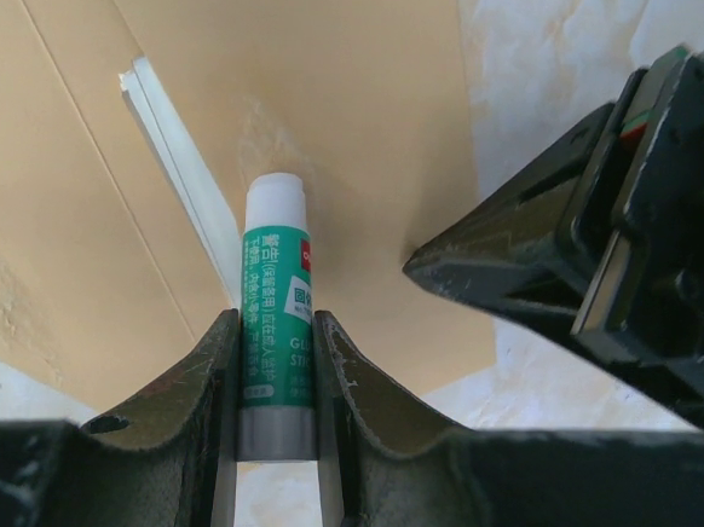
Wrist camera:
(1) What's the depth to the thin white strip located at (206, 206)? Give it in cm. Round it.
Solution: Somewhere near 16 centimeters.
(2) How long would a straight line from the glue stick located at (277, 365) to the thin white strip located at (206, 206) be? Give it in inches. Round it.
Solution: Somewhere around 2 inches.
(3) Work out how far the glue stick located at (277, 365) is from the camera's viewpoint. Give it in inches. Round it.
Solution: It's 5 inches away.
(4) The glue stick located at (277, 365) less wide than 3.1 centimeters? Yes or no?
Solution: yes
